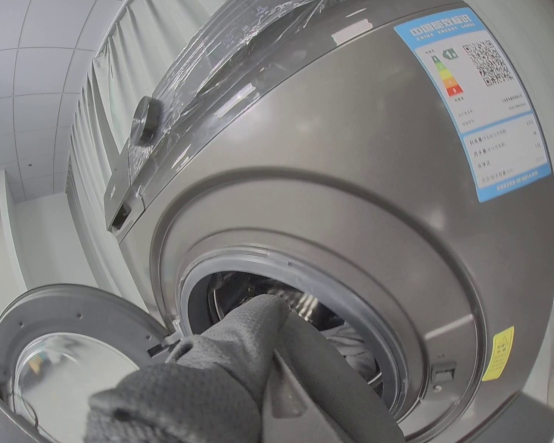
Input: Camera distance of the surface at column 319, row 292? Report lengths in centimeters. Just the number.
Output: 14.8
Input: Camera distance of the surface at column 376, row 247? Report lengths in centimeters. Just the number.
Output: 12.6
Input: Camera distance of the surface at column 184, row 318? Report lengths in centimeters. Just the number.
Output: 26.4
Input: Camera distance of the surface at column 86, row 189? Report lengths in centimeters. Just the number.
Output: 144.8
